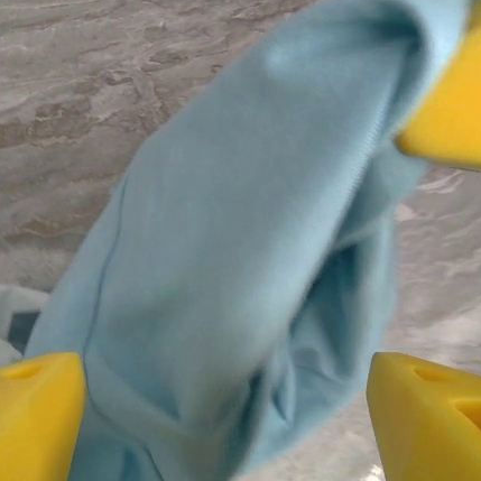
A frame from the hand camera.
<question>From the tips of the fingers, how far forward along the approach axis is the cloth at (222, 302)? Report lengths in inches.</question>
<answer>Around 0.4 inches to go.</answer>
